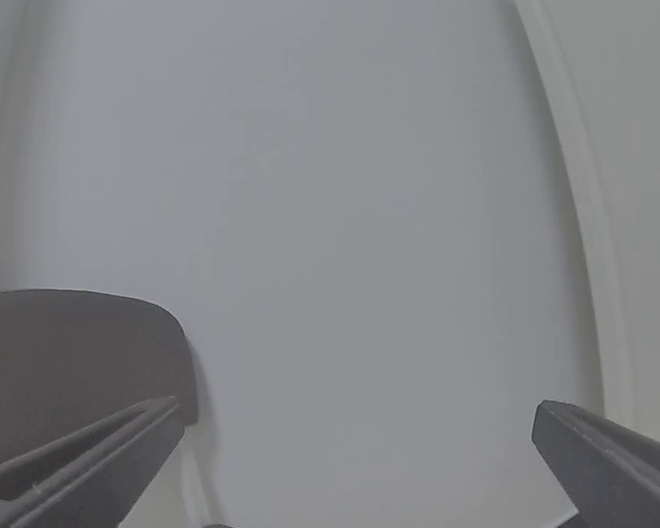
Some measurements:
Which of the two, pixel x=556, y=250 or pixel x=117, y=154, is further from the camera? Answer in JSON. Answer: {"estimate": "pixel x=556, y=250"}
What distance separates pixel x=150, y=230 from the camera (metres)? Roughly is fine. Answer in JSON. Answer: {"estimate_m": 0.62}
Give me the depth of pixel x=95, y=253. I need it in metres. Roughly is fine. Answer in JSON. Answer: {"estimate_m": 0.59}
